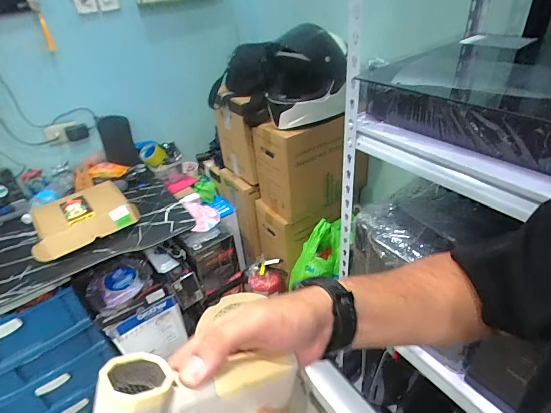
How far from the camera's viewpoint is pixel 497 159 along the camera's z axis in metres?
0.517

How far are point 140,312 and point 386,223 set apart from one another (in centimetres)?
98.9

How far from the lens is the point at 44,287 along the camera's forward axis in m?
1.014

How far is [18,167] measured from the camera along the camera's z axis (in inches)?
51.59

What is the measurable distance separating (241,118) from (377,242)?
72.4 centimetres

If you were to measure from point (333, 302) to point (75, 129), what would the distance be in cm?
143.2

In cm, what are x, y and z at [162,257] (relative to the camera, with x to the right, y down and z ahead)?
(-43.3, 19.6, 131.3)

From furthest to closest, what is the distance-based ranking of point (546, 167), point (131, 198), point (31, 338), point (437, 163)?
point (131, 198), point (31, 338), point (437, 163), point (546, 167)

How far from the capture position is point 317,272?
123.1cm

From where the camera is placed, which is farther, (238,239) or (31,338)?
(238,239)

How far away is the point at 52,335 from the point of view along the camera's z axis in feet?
3.651

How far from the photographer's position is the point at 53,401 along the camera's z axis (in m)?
1.279

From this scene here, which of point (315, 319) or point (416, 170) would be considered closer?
point (315, 319)

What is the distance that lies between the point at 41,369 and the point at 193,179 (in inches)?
35.82

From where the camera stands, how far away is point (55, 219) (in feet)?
3.666

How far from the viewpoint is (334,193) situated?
1.272 meters

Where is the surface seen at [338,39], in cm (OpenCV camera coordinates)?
(18.8, -49.5, 102.3)

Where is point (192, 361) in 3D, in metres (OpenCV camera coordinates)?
(-0.052, 0.096, 0.214)

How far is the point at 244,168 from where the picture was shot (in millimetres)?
1364

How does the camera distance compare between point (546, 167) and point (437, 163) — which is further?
point (437, 163)

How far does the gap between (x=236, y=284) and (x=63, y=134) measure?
2.975 feet

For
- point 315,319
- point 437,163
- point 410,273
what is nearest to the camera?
point 315,319

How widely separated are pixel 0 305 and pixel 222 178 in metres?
0.896
